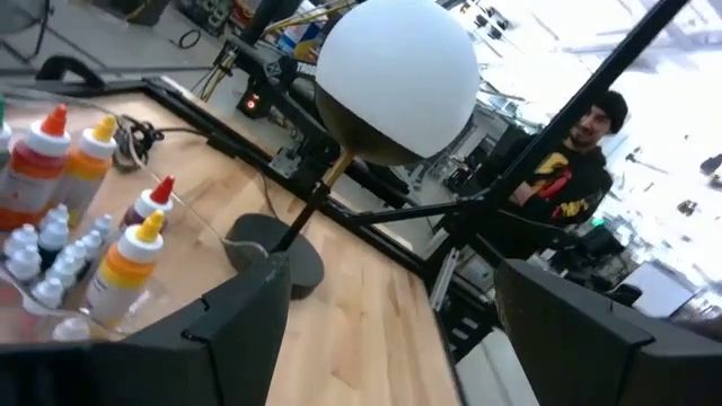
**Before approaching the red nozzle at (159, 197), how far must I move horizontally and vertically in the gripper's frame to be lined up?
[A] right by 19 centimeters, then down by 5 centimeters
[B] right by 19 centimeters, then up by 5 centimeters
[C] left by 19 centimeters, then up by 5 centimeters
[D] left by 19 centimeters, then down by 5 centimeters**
[D] left by 19 centimeters, then down by 5 centimeters

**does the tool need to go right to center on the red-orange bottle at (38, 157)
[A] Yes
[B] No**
[B] No

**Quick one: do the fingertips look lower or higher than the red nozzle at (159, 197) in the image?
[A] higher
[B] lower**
[B] lower

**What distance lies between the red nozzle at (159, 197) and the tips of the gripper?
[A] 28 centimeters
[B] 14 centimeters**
[A] 28 centimeters

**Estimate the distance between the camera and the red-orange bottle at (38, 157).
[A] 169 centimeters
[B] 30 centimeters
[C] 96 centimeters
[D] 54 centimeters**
[B] 30 centimeters

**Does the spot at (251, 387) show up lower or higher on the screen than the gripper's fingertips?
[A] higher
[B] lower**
[B] lower

